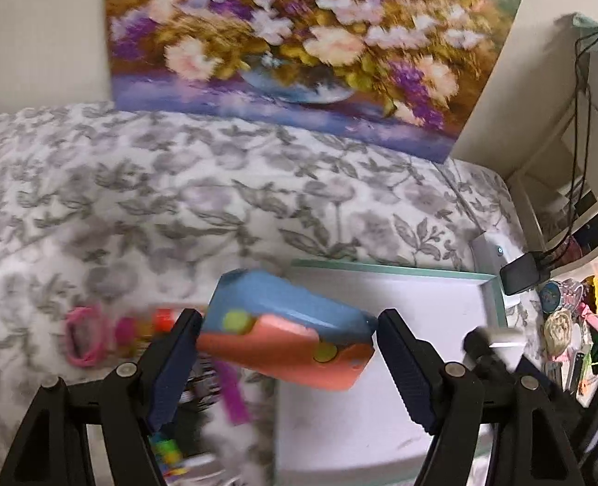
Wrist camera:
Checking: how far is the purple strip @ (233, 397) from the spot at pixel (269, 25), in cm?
About 43.5 centimeters, straight-line.
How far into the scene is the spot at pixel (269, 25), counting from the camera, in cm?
That's 29.2 centimeters.
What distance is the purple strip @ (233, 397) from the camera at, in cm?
About 22.8 centimeters from the camera.
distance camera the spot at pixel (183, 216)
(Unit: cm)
Depth: 31.0 centimeters.
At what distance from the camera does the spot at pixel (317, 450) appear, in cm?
Depth: 22.1 centimeters.
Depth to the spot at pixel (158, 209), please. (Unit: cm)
It's roughly 30.8 centimeters from the lens.
